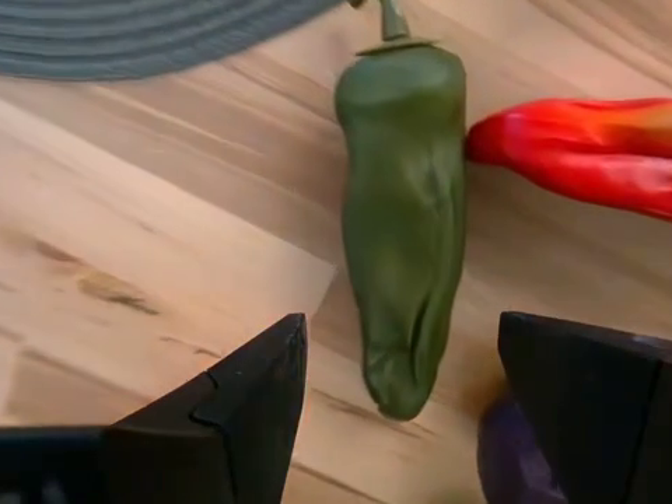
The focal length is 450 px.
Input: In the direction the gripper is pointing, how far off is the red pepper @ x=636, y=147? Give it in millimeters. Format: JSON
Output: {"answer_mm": 25}
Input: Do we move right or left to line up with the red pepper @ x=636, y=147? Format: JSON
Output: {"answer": "right"}
